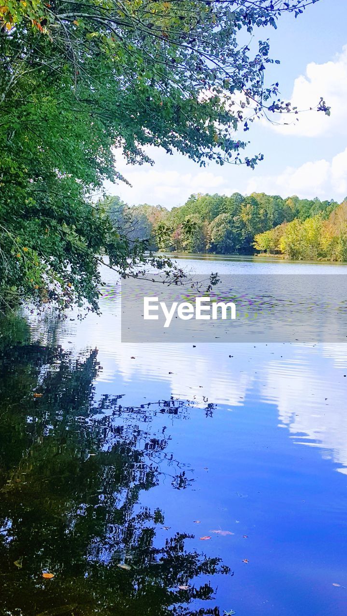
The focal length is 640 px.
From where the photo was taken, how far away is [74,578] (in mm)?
5163

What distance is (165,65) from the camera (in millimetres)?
10674

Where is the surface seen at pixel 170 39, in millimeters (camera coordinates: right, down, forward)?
(-43, -3644, 8626)

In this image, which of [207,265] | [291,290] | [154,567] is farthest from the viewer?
[207,265]

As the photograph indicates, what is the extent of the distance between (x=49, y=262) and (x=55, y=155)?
3.27 meters

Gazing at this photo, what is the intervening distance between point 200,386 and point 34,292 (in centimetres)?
466

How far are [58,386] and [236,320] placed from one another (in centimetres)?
1447

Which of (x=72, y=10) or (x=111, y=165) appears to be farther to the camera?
(x=111, y=165)

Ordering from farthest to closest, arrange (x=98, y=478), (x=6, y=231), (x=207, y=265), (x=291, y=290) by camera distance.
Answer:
(x=207, y=265) → (x=291, y=290) → (x=6, y=231) → (x=98, y=478)

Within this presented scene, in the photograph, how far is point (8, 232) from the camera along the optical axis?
11.5 metres

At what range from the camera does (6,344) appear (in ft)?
55.2

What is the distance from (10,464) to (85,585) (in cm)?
293

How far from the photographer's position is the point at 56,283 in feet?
54.0

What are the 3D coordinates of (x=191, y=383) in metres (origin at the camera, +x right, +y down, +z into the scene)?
(0.37, 1.55, 12.91)

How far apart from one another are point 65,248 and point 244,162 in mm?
4459

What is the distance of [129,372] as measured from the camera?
1381cm

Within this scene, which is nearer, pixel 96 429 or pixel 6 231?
pixel 96 429

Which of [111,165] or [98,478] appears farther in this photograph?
[111,165]

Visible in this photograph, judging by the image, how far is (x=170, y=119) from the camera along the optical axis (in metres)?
15.9

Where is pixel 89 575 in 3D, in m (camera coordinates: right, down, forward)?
(-0.69, 2.20, 5.23)

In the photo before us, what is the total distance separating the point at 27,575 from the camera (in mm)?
5163

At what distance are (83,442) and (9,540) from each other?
3006mm

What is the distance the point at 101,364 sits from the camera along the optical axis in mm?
14710
